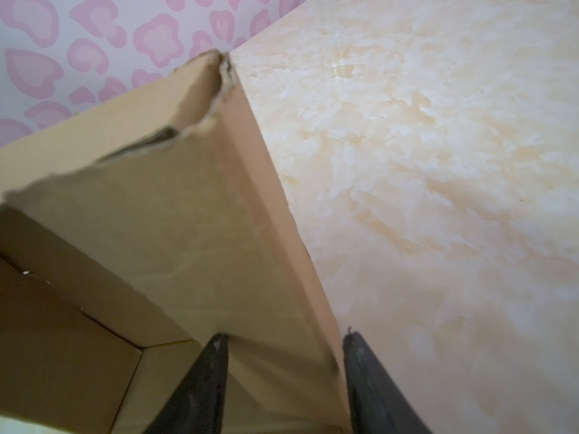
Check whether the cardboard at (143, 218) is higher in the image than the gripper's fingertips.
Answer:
Yes.
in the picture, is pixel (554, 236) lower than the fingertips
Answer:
No.
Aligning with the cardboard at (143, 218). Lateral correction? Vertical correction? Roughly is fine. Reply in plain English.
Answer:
3 cm to the left and 6 cm up, roughly.
